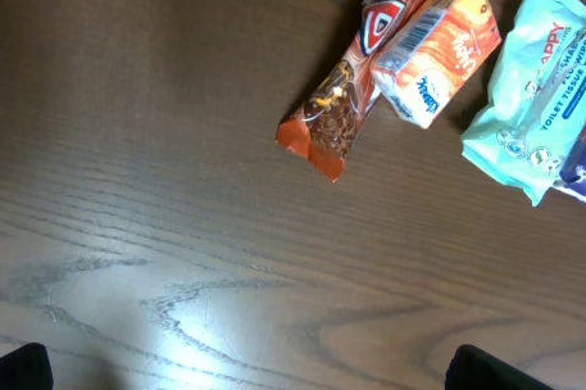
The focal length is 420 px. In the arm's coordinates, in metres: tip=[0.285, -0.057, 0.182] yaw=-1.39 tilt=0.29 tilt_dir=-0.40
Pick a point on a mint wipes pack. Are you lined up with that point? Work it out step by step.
Mint wipes pack: at (564, 45)
Where the gripper would land: (199, 208)
Offset right in the image ≈ 0.219 m
Offset up in the image ≈ 0.105 m
Image right, in the arm's axes = (cos(yaw), sin(yaw)) = (cos(-1.39), sin(-1.39)) = (0.180, -0.984)
Image up, in the arm's axes = (-sin(yaw), cos(yaw)) = (0.984, 0.180)
Move = offset right × image right + offset up × image up = 0.219 × (0.180, -0.984) + 0.105 × (0.984, 0.180) = (0.143, -0.197) m
New position = tip + move = (0.285, -0.057) + (0.143, -0.197) = (0.428, -0.254) m
Distance to move = √(0.143² + (-0.197)²) = 0.243 m
Lined up (within 0.02 m)? 0.243 ≥ 0.02, so no
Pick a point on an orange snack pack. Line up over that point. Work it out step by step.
Orange snack pack: at (446, 40)
Where the gripper would land: (199, 208)
Offset right in the image ≈ 0.139 m
Offset up in the image ≈ 0.104 m
Image right, in the arm's axes = (cos(yaw), sin(yaw)) = (cos(-1.39), sin(-1.39)) = (0.180, -0.984)
Image up, in the arm's axes = (-sin(yaw), cos(yaw)) = (0.984, 0.180)
Move = offset right × image right + offset up × image up = 0.139 × (0.180, -0.984) + 0.104 × (0.984, 0.180) = (0.127, -0.118) m
New position = tip + move = (0.285, -0.057) + (0.127, -0.118) = (0.412, -0.175) m
Distance to move = √(0.127² + (-0.118)²) = 0.173 m
Lined up before moving (within 0.02 m)? 0.173 ≥ 0.02, so no
